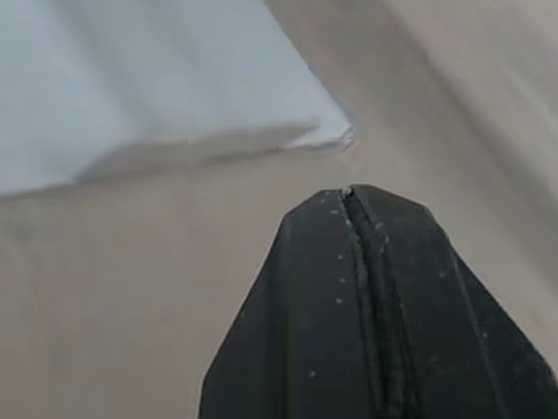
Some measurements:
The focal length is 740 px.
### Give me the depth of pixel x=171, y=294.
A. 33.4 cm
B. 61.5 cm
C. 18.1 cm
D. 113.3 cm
C

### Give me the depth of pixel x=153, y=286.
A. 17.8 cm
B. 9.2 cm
A

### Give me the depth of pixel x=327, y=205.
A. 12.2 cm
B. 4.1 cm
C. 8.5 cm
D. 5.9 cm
C

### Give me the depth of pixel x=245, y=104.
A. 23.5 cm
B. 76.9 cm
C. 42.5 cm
A

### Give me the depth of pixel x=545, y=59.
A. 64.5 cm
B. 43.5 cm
B

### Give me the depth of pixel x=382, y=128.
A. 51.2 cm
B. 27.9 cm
B

